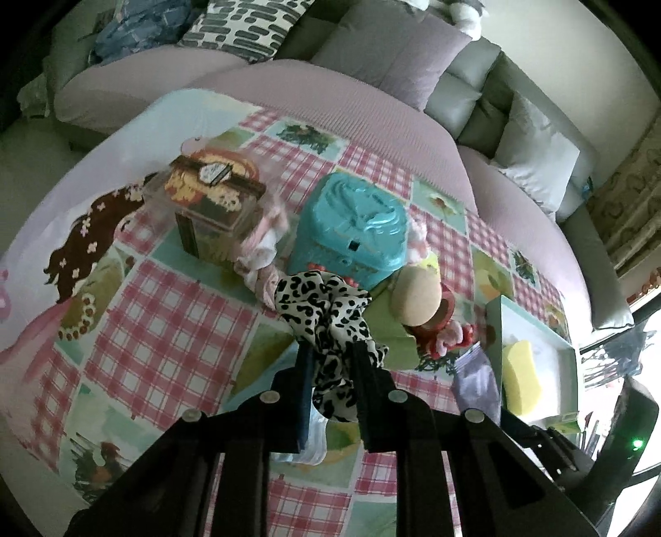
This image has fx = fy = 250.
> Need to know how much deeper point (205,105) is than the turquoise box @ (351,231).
151 millimeters
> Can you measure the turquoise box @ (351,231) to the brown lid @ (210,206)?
108 millimeters
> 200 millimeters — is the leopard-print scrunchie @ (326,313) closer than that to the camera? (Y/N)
Y
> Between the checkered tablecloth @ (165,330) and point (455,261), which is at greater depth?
point (455,261)
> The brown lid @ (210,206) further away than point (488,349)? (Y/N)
N
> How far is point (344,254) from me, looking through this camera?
168 millimeters
